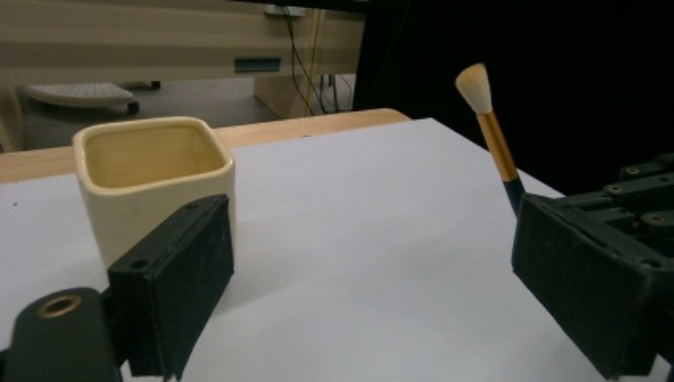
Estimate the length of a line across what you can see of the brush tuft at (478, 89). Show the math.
Actual size ≈ 1.0 cm
Edges: (465, 96), (489, 84)
Size in pixels = sqrt((489 - 465)^2 + (96 - 84)^2) = 27 px
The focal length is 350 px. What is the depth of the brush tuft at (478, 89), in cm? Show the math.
Distance = focal length * actual size / size in pixels = 350 * 1.0 / 27 = 13.0 cm
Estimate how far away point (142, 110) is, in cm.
172.8
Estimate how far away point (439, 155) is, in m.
0.53
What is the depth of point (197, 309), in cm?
7.7
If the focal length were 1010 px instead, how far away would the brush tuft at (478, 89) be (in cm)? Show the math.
Distance = focal length * actual size / size in pixels = 1010 * 1.0 / 27 = 37.4 cm
